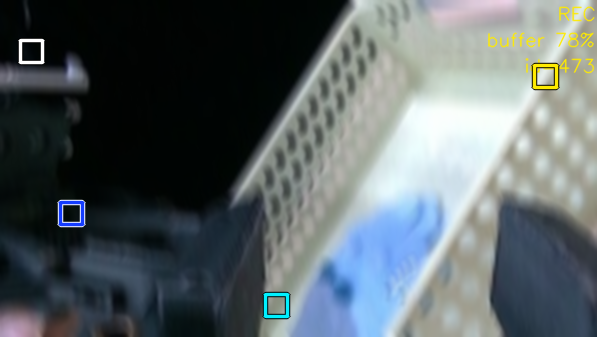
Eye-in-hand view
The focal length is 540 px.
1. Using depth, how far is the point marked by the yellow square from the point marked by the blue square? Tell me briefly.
Roughly 0.205 m.
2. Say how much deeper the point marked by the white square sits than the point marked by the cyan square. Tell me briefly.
By about 0.426 m.
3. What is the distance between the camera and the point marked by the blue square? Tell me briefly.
Depth: 0.241 m.
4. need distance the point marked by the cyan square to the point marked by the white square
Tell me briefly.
Straight line: 0.633 m.
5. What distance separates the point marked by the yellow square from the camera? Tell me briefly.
About 0.207 m.
